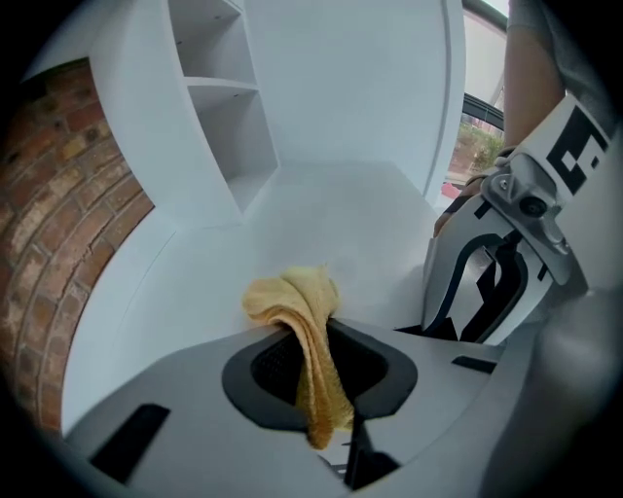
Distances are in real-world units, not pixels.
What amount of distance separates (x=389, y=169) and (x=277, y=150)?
1.133ft

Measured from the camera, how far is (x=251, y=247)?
8.62 inches

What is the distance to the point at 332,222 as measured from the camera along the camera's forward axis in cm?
23.4

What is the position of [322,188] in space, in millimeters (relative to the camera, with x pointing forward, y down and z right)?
(319, -135, 20)

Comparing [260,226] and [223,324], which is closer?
[223,324]

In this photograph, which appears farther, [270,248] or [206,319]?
[270,248]

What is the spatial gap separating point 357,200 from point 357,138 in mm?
264

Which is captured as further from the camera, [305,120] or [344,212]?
[305,120]

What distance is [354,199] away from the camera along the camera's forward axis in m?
0.273

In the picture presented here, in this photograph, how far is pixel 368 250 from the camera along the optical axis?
18.7 cm

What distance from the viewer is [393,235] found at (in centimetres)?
19.9

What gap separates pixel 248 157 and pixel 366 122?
1.227 ft

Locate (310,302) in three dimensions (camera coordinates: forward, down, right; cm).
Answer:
(9.9, 3.9, -0.3)

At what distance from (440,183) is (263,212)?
2.601 ft

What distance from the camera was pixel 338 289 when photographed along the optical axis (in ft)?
0.510

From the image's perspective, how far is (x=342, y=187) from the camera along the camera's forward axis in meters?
0.312

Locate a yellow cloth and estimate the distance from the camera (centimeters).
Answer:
(292, 302), 9.5 centimeters

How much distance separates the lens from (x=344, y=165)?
407mm
